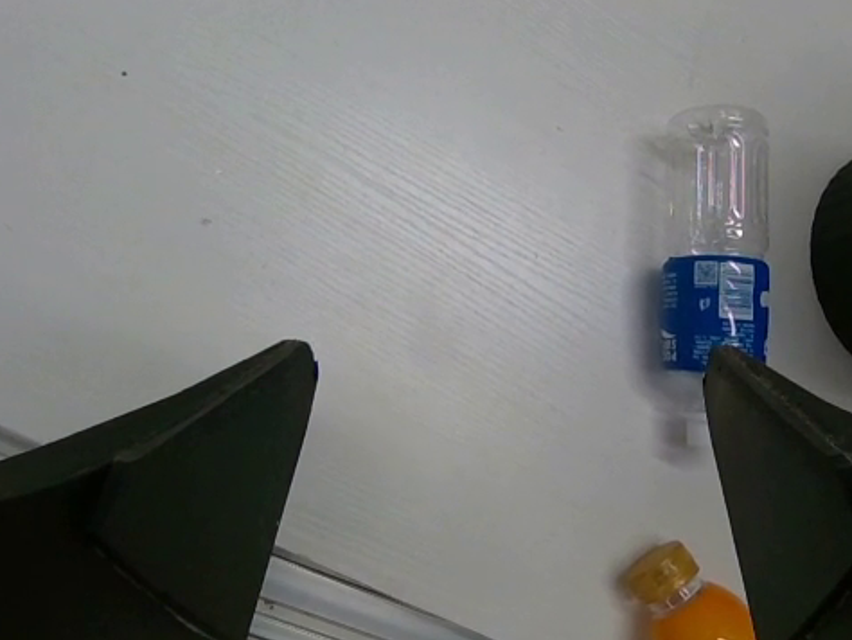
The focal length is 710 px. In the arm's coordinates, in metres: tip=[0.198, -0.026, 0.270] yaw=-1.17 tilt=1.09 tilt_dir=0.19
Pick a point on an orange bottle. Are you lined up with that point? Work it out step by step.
Orange bottle: at (701, 633)
Where the gripper would land if it went straight down: (349, 381)
Offset right in the image ≈ 0.186 m
Offset up in the image ≈ -0.137 m
Image right, in the arm's axes = (cos(yaw), sin(yaw)) = (cos(-1.17), sin(-1.17)) = (0.390, -0.921)
Image up, in the arm's axes = (-sin(yaw), cos(yaw)) = (0.921, 0.390)
Move = offset right · image right + offset up · image up = 0.186 · (0.390, -0.921) + (-0.137) · (0.921, 0.390) = (-0.054, -0.225) m
New position = tip + move = (0.198, -0.026) + (-0.054, -0.225) = (0.144, -0.251) m
Distance to move = √((-0.054)² + (-0.225)²) = 0.231 m
Lined up (within 0.02 m)? 0.231 ≥ 0.02, so no
